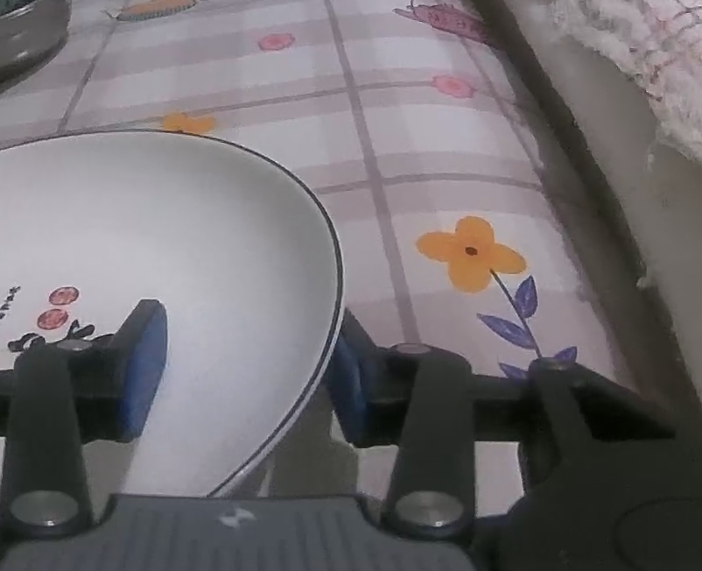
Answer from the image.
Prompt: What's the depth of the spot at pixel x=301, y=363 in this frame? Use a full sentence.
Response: The spot at pixel x=301, y=363 appears at a camera distance of 13.7 cm.

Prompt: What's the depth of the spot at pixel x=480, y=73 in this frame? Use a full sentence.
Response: The spot at pixel x=480, y=73 appears at a camera distance of 32.4 cm.

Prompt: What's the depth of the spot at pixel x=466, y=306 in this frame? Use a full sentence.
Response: The spot at pixel x=466, y=306 appears at a camera distance of 19.6 cm.

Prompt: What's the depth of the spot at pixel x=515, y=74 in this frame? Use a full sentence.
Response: The spot at pixel x=515, y=74 appears at a camera distance of 34.1 cm.

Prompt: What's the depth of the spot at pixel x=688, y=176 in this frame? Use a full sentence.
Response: The spot at pixel x=688, y=176 appears at a camera distance of 17.4 cm.

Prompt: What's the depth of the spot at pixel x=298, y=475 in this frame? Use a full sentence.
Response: The spot at pixel x=298, y=475 appears at a camera distance of 15.0 cm.

